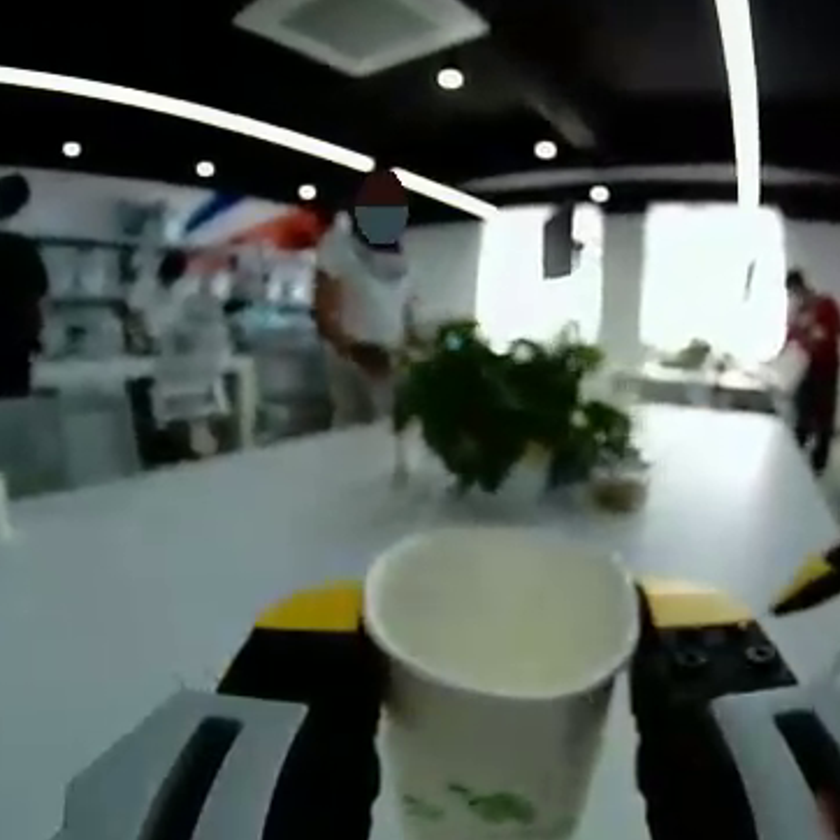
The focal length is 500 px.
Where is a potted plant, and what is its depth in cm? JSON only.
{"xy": [495, 409], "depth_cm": 70.4}
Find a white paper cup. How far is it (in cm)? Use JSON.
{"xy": [504, 627], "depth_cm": 10.5}
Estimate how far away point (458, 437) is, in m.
0.739
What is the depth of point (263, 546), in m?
0.583
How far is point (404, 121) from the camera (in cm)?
384.8
